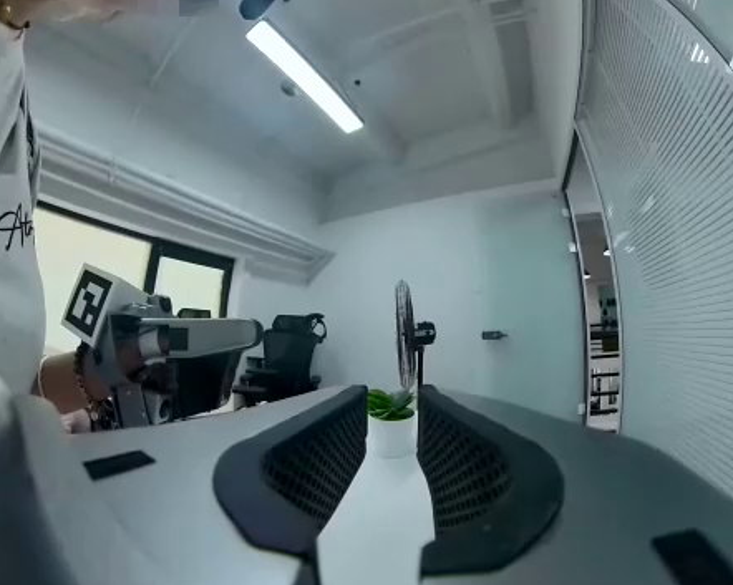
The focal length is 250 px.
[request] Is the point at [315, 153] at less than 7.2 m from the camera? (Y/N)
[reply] Y
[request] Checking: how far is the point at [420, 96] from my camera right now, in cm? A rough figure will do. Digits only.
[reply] 218
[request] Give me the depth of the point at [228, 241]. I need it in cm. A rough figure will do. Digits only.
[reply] 262
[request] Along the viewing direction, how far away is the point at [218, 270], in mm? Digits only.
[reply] 2766
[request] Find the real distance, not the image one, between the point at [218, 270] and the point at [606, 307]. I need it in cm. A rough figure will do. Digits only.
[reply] 911
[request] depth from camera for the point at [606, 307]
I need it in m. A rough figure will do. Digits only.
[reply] 5.47
